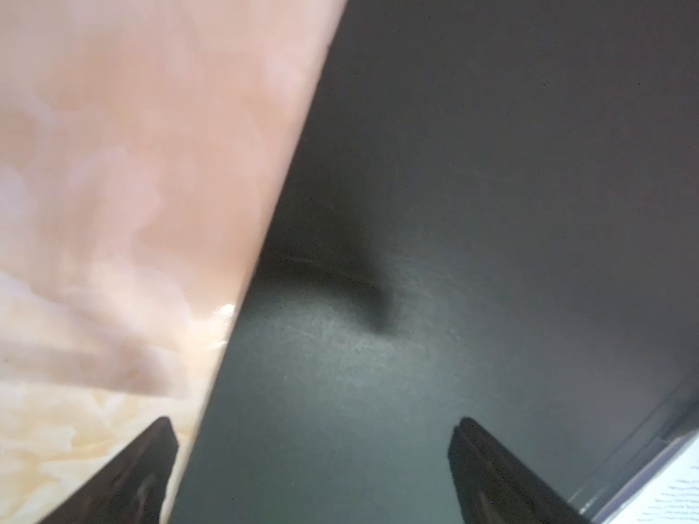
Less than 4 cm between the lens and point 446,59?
Nope.
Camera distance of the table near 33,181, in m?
About 0.064 m.
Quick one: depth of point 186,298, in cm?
About 8.6 cm.
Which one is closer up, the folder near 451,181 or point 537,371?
The folder near 451,181.
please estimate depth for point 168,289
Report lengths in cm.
About 8.4 cm.
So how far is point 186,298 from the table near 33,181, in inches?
About 1.8 in.
